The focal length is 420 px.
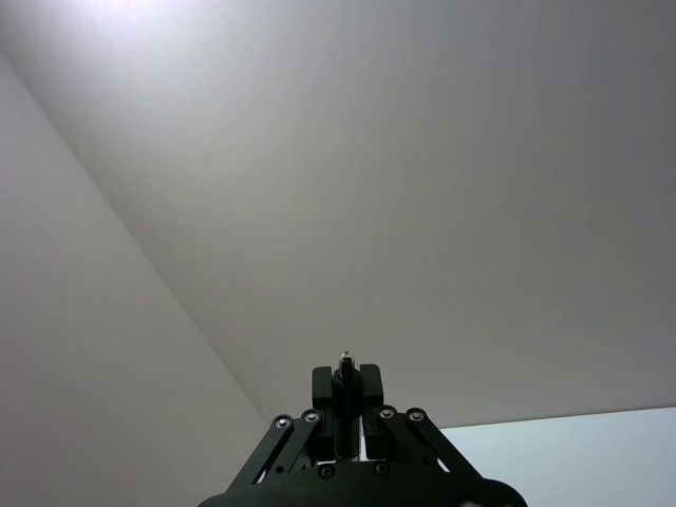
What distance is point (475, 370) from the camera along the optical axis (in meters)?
0.614

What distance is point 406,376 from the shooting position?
2.265 feet

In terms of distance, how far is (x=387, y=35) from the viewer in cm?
46.9

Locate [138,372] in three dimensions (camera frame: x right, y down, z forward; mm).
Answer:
(-369, 222, 776)

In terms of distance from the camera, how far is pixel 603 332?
1.623 ft

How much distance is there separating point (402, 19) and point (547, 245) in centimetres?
30.4

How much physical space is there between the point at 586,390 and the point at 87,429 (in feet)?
2.495

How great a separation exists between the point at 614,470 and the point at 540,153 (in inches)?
14.58

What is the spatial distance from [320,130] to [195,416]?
63.9cm

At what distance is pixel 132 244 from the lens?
835 mm

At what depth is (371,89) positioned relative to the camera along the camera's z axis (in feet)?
1.659

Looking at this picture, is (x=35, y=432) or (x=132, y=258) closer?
(x=35, y=432)

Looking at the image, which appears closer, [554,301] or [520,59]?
[520,59]

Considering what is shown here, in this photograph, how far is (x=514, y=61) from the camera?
419mm

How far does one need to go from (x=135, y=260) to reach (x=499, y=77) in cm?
72.4

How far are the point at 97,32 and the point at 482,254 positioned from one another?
0.681 metres

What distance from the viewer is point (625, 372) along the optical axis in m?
0.502

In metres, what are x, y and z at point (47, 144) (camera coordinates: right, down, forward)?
(-0.519, -0.197, 0.740)

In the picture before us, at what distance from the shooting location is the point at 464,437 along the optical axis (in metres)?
0.659

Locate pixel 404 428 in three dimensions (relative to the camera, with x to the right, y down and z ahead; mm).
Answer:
(23, 59, 141)

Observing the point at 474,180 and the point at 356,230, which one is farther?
the point at 356,230

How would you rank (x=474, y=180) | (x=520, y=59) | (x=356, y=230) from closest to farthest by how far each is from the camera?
(x=520, y=59) < (x=474, y=180) < (x=356, y=230)

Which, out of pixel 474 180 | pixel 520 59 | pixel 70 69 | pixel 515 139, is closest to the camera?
pixel 520 59
